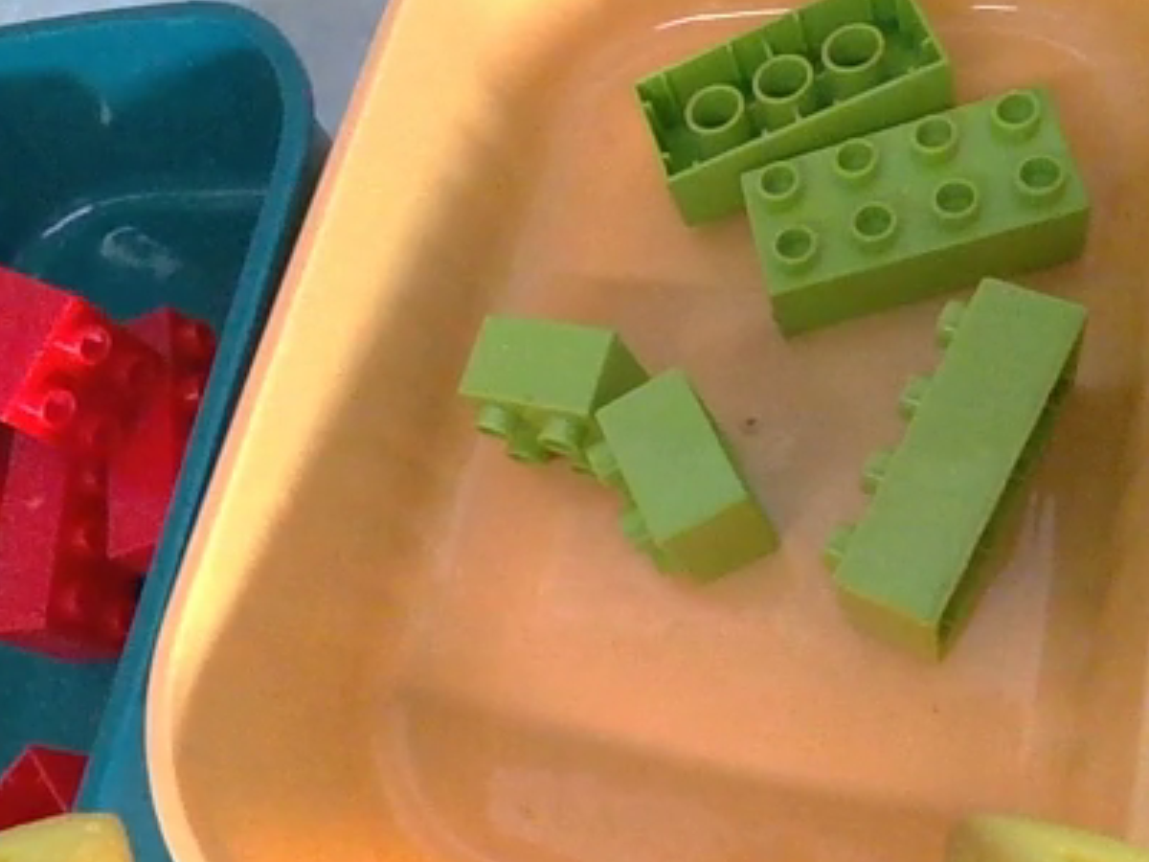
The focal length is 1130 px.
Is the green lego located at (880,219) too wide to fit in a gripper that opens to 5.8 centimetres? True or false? false
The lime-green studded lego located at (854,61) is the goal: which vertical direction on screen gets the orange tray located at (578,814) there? up
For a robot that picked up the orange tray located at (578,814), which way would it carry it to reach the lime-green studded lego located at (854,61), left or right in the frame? right
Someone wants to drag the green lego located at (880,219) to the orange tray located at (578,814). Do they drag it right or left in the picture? left
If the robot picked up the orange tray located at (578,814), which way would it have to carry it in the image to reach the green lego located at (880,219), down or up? up
